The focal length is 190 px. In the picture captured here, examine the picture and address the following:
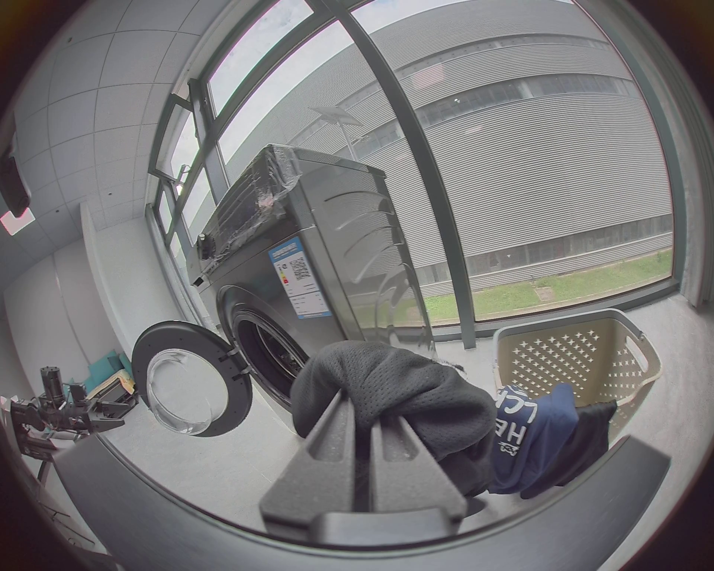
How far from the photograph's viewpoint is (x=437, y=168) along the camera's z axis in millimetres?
661

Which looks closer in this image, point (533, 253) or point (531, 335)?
point (531, 335)

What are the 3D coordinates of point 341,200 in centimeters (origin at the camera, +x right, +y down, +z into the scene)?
(-2.6, -13.8, 30.4)

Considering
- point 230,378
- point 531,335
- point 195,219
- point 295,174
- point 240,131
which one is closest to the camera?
point 295,174

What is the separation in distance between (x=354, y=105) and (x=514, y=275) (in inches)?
44.54

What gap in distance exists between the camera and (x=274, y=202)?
21.0cm

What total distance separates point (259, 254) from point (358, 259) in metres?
0.156

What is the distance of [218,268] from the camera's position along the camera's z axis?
0.362 m

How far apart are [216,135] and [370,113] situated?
1479 millimetres

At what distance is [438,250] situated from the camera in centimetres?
86.2

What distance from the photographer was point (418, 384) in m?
0.078

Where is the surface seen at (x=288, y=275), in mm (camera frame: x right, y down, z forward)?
(-95, -13, 260)

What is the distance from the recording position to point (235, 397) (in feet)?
1.750

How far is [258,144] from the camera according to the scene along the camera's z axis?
3.598ft

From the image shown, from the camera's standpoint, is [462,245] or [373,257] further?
[462,245]

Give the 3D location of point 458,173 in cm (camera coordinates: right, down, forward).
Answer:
(43.9, -48.3, 71.1)

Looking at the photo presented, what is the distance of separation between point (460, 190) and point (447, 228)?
0.710 ft

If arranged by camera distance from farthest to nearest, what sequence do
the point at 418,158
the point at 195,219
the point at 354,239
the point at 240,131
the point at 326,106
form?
the point at 195,219, the point at 240,131, the point at 326,106, the point at 418,158, the point at 354,239

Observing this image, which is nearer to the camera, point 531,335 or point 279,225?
point 279,225

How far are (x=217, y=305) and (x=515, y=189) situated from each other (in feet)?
3.851

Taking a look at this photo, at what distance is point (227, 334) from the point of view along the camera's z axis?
550 mm

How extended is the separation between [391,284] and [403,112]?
708 mm

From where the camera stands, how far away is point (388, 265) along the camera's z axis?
41.0cm
